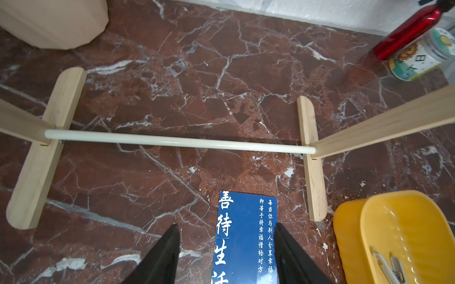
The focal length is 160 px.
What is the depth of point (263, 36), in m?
0.379
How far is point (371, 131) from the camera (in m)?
0.197
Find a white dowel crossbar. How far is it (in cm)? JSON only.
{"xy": [71, 135], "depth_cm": 22.2}
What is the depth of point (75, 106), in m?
0.252
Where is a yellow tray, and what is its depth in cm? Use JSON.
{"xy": [395, 223], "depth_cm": 29.4}
